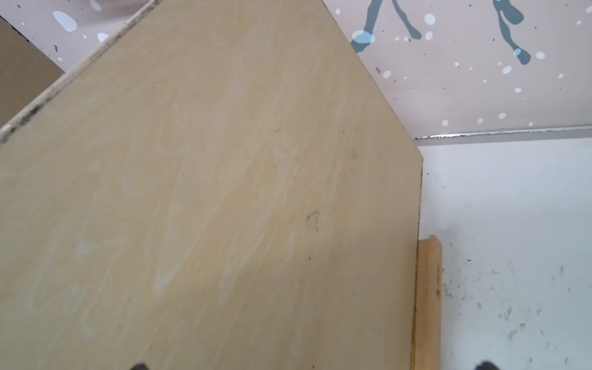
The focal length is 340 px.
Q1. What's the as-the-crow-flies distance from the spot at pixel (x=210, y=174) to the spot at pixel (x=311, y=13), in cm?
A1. Best guess: 19.0 cm.

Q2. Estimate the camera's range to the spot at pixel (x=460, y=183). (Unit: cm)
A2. Close to 44.9 cm.

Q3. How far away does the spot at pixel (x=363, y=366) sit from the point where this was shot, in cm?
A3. The spot at pixel (x=363, y=366) sits about 23.7 cm away.

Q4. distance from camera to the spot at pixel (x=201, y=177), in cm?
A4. Estimated at 17.6 cm.

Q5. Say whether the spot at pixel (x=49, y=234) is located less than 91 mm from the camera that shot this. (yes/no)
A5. no

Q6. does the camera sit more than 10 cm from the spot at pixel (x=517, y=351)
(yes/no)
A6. yes

